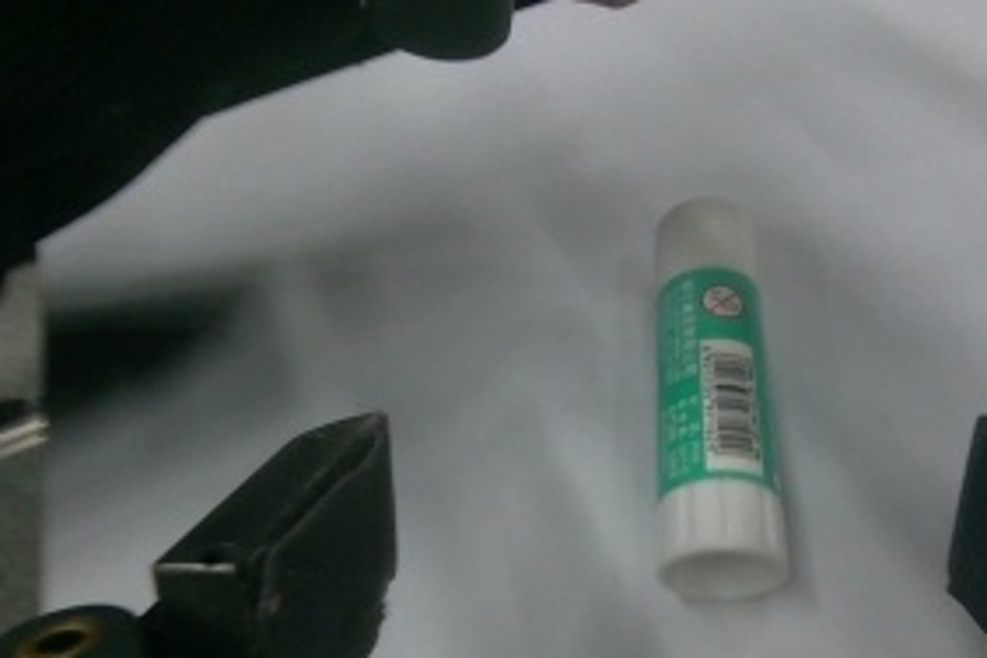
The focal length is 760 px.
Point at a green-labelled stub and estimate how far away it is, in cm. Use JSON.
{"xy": [715, 439], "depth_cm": 14.9}
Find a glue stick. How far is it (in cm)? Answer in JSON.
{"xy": [726, 551], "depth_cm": 14.0}
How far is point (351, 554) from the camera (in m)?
0.083
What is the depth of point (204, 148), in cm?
27.7
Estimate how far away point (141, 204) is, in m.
0.261
